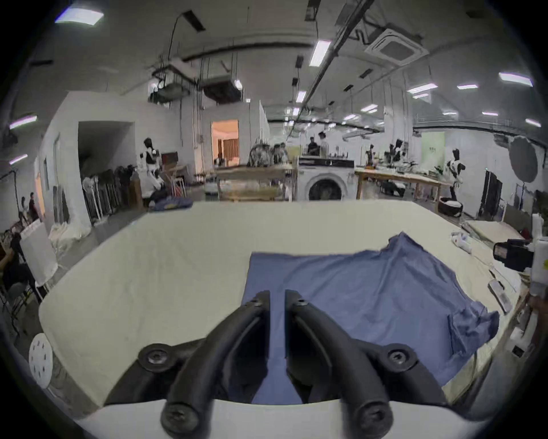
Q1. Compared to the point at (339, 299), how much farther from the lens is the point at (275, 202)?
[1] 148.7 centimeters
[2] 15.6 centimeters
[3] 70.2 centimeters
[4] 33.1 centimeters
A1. 3

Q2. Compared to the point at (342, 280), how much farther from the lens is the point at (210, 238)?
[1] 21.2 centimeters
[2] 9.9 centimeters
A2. 1

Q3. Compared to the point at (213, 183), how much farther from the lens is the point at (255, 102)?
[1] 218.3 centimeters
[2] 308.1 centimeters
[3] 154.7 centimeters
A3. 3

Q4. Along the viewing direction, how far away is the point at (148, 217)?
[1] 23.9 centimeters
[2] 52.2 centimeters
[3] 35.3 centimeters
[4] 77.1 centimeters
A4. 4

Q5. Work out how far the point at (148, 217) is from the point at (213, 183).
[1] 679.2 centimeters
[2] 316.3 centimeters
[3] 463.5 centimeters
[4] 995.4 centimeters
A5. 2

